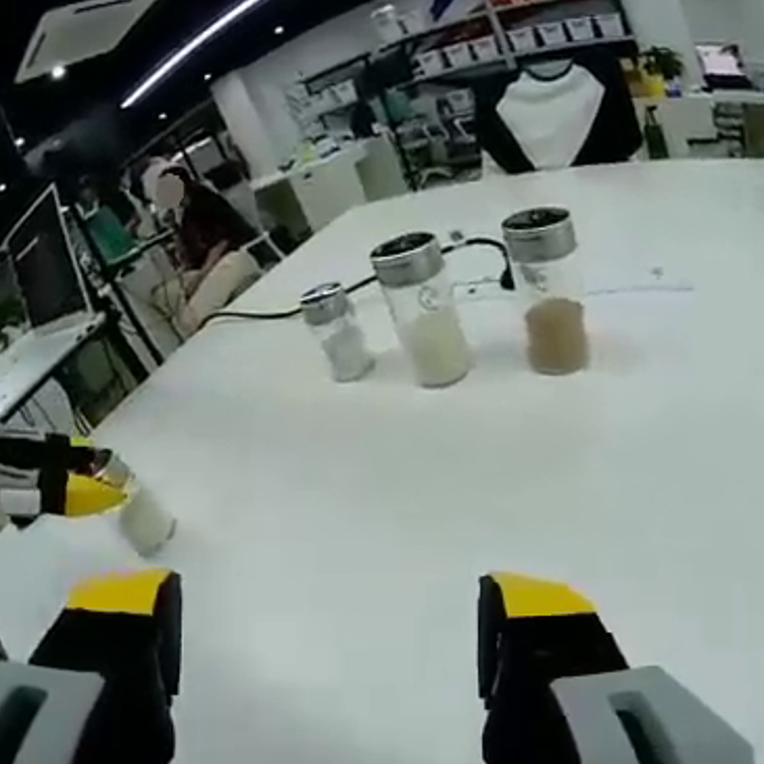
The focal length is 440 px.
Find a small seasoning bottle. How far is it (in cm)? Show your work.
Location: (326, 309)
Edge pixels: (315, 287), (360, 376)
Size in pixels = √((360 − 315)² + (376 − 287)²) = 100 px
Actual size ≈ 9.6 cm
Depth = focal length × actual size / size in pixels = 440 × 9.6 / 100 = 42.2 cm
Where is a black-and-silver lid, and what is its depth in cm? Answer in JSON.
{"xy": [539, 234], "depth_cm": 26.4}
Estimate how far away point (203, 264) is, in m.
2.258
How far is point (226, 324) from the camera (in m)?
0.723
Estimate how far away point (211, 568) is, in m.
0.295
